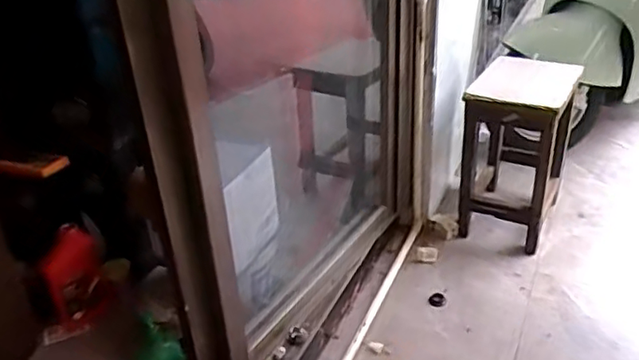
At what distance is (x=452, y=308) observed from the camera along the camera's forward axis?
4.424ft

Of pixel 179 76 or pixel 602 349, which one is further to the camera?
pixel 602 349

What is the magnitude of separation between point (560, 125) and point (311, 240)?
0.750 meters

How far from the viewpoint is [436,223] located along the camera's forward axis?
62.40 inches

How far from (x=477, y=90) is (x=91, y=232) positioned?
0.945 m

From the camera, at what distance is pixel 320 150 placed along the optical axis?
182.8 cm

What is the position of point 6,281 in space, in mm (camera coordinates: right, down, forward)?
(-655, 213, 1213)

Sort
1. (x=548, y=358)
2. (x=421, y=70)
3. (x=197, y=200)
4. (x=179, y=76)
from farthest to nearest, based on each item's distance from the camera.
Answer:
(x=421, y=70), (x=548, y=358), (x=197, y=200), (x=179, y=76)

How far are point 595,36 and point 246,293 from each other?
1.379 m

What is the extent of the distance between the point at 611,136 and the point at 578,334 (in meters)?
1.036

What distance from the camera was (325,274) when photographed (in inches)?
51.63

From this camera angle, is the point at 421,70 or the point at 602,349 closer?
the point at 602,349

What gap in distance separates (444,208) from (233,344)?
93.4 cm

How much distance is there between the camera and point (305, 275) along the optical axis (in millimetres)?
1298

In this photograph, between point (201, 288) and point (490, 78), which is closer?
point (201, 288)

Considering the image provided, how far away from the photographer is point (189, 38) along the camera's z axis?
78.9cm

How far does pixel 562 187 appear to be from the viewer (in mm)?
1747

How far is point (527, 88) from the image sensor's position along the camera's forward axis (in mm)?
1413

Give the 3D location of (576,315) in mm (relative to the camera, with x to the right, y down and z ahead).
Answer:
(579, 304, 1307)

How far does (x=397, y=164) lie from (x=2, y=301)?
95.7 centimetres

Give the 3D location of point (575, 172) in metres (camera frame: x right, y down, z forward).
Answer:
(0.805, -0.024, 1.821)

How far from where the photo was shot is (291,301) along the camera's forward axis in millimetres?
1222

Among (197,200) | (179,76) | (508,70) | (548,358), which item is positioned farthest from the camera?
(508,70)
